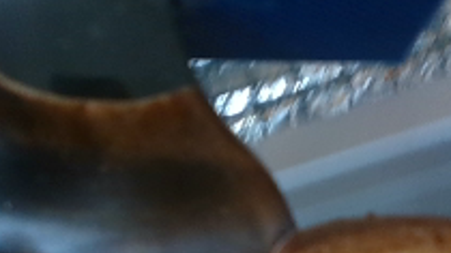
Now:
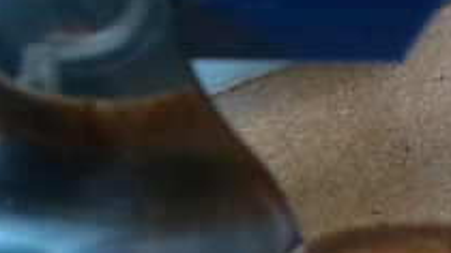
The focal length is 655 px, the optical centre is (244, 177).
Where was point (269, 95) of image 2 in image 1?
out of view
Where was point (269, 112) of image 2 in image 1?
out of view
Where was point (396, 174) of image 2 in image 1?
out of view
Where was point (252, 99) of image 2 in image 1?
out of view
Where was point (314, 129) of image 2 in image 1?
out of view
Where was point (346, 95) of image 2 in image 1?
out of view
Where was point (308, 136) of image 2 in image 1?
out of view
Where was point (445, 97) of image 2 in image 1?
out of view
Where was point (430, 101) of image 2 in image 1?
out of view
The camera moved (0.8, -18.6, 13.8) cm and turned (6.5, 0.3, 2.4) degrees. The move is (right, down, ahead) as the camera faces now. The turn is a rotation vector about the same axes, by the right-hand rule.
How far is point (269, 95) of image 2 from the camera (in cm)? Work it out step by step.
Same point in image 1: out of view, so can't triangulate
Estimated depth ≈ 22.0 cm
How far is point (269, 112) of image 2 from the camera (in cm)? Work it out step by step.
Same point in image 1: out of view, so can't triangulate
Estimated depth ≈ 22.1 cm
